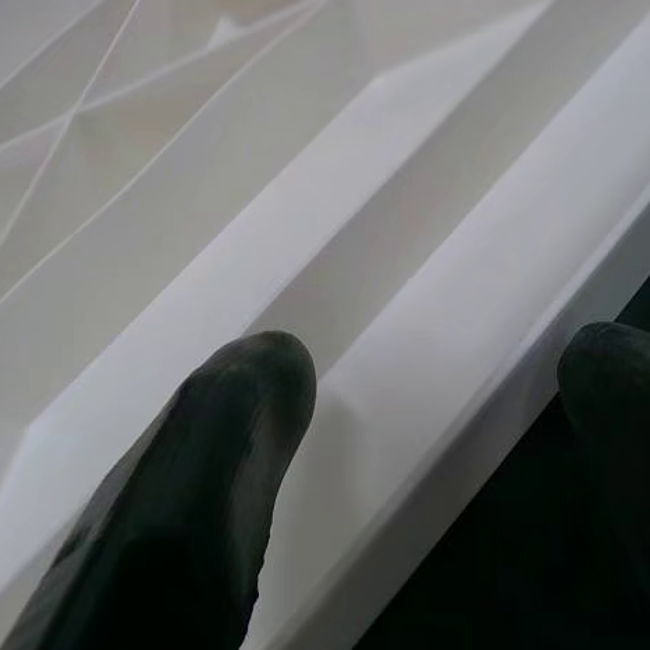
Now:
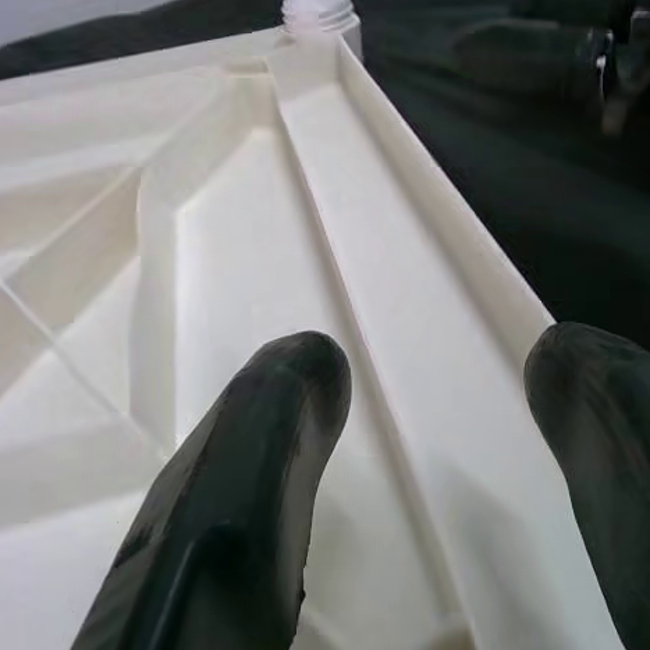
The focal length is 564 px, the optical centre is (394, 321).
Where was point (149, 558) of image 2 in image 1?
on the gripper
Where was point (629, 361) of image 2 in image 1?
on the gripper
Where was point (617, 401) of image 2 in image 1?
on the gripper
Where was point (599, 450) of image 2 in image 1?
on the gripper
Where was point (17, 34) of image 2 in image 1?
out of view
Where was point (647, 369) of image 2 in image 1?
on the gripper
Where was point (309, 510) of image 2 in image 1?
on the gripper
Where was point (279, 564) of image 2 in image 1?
on the gripper
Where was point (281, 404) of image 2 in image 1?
on the gripper
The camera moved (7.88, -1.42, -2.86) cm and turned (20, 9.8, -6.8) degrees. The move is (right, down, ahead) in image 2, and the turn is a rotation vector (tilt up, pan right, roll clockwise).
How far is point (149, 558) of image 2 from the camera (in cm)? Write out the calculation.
Match in image 1: it moves with the camera, so can't triangulate
Estimated depth ≈ 5.7 cm
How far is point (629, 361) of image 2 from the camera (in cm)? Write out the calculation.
Match in image 1: it moves with the camera, so can't triangulate
Estimated depth ≈ 7.4 cm
